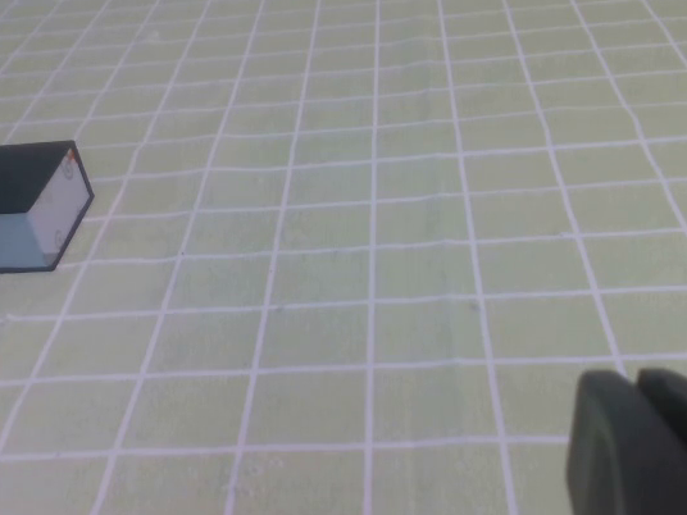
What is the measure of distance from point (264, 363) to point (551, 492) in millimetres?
125

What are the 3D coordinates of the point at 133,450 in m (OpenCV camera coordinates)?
(-0.079, 0.073, 0.292)

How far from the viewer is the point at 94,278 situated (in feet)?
1.243

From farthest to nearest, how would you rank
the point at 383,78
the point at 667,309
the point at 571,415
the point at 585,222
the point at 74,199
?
1. the point at 383,78
2. the point at 74,199
3. the point at 585,222
4. the point at 667,309
5. the point at 571,415

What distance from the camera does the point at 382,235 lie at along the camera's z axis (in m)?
0.379

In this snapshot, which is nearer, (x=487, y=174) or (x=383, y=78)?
(x=487, y=174)

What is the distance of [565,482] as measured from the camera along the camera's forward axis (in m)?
0.261

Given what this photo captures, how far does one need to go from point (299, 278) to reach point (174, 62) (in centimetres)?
27.0

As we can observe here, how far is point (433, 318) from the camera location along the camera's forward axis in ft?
1.086

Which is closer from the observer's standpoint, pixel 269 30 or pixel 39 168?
pixel 39 168

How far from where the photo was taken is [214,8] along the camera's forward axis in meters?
0.635

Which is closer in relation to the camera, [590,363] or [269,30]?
[590,363]

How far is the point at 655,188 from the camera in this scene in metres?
0.382

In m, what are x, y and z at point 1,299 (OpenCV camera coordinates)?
(-0.164, 0.020, 0.375)

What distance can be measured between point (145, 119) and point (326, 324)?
234 millimetres

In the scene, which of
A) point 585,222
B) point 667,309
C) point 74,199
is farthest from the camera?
point 74,199

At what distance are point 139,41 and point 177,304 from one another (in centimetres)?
31.6

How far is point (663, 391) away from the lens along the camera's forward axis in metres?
0.106

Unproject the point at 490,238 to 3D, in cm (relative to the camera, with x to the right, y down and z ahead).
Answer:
(6.9, -0.9, 36.8)

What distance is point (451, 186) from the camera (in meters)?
0.403

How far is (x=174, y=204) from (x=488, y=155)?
0.171m

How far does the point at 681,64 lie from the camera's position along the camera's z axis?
474 millimetres

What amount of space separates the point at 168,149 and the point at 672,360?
30.3 centimetres
